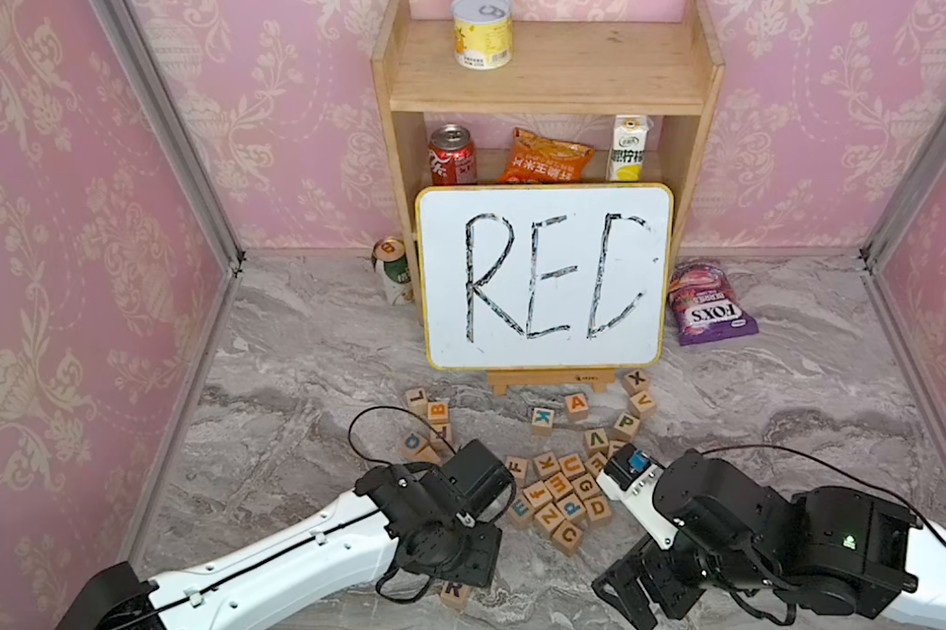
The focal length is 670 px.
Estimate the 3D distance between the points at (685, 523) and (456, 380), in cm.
58.4
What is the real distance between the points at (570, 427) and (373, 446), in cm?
29.1
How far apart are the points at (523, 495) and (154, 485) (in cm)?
55.7
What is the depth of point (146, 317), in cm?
100.3
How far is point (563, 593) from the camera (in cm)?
85.3
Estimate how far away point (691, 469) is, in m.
0.533
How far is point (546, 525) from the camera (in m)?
0.879
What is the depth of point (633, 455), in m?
0.613
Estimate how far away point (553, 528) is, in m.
0.878
